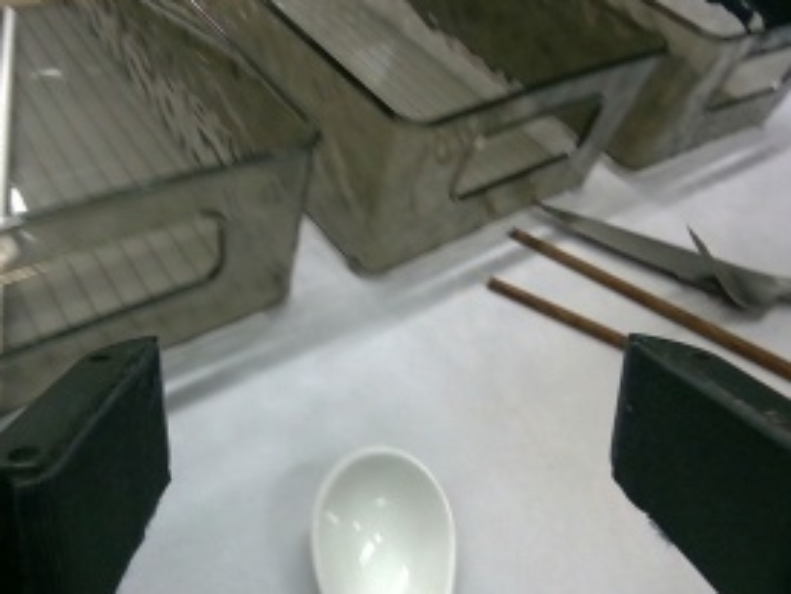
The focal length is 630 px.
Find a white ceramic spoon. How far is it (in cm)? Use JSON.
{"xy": [383, 554], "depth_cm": 18.0}
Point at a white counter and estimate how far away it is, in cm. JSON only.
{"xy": [424, 372], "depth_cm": 23.7}
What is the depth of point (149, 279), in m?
0.241
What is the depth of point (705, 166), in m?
0.359
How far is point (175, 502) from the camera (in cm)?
19.2
